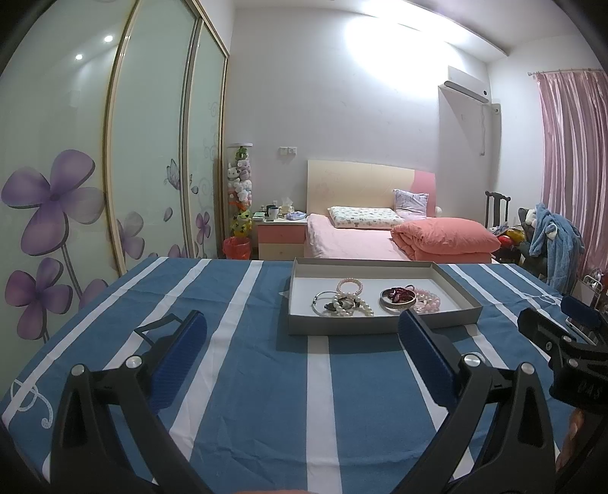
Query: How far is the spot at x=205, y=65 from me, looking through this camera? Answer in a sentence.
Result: It's about 1.37 m away.
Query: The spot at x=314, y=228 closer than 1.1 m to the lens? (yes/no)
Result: no
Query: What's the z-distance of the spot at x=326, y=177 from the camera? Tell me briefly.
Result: 2.25 m from the camera.
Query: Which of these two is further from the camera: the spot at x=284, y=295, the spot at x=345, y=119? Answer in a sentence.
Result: The farther one is the spot at x=345, y=119.
